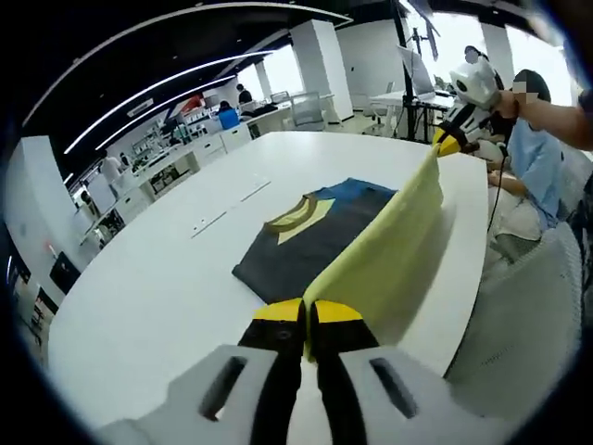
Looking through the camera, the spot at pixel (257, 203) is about 0.50 m away.
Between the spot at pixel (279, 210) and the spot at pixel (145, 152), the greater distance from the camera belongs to the spot at pixel (145, 152).
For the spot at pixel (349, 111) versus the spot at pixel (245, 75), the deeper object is the spot at pixel (245, 75).
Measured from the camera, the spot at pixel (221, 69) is 4.75 m away.
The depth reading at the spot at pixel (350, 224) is 0.35 m.
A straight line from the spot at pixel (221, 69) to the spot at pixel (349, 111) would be 4.62 m long.
